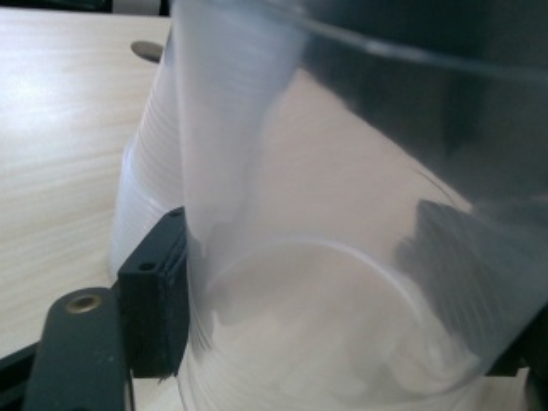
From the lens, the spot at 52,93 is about 32.6 centimetres away.
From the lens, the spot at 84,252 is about 24.0 centimetres away.
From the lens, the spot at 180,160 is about 16.4 centimetres away.
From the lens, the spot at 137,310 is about 7.2 centimetres away.
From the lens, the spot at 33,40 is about 36.6 centimetres away.
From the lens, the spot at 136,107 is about 36.0 centimetres away.
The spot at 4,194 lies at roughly 24.4 centimetres from the camera.
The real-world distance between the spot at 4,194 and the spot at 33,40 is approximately 20.7 centimetres.
